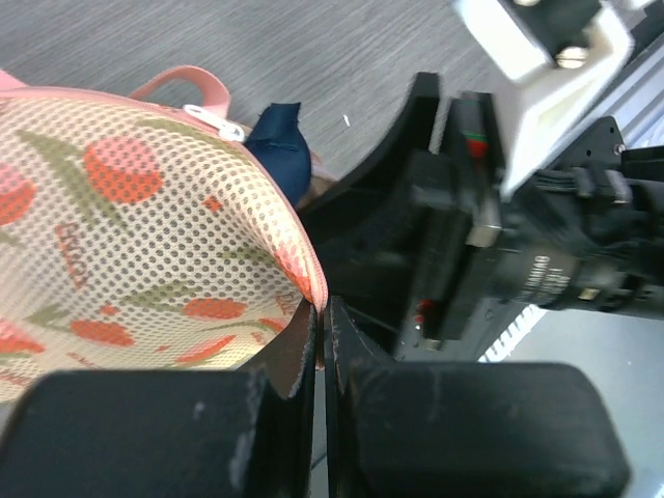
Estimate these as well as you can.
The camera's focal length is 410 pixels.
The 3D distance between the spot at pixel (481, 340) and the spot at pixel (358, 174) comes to 10 inches.
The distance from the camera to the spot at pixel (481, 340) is 15 inches.
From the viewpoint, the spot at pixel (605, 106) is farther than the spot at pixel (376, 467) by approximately 15 inches.
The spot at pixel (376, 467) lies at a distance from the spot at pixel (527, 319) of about 16 inches.
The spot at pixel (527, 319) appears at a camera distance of 15 inches.
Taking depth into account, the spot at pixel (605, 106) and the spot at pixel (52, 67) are 19 inches apart.
